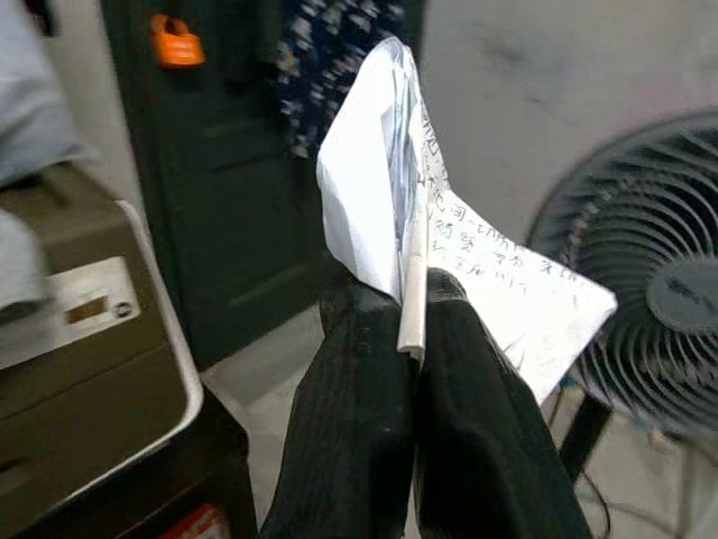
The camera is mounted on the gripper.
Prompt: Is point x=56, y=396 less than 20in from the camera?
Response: yes

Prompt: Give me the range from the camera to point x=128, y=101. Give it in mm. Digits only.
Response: 769

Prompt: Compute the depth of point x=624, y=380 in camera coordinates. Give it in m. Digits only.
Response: 0.404

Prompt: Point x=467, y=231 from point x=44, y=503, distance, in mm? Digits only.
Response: 375

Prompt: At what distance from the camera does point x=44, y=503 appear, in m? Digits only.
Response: 0.332

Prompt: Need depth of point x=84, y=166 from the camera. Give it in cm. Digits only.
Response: 44.7

